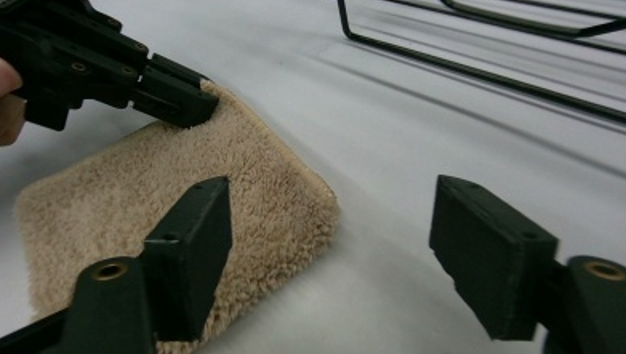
Operator: Tell me if pixel (82, 197) is beyond 10 cm from the camera.
Robot: Yep.
Operator: Where in the image do you see the towel, and how far from the camera (in centimetres)?
Robot: (255, 191), 16 cm
Operator: distance from camera to pixel (300, 269)? Round it.
Robot: Approximately 15 cm.
